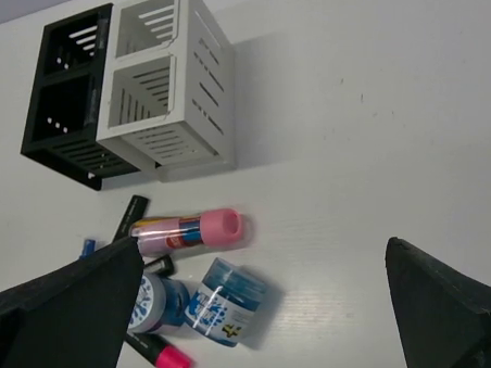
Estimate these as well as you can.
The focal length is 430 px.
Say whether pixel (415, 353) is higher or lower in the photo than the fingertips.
Lower
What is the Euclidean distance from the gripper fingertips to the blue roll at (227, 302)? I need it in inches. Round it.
11
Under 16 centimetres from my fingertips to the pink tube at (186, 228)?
No
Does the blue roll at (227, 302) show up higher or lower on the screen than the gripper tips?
Lower
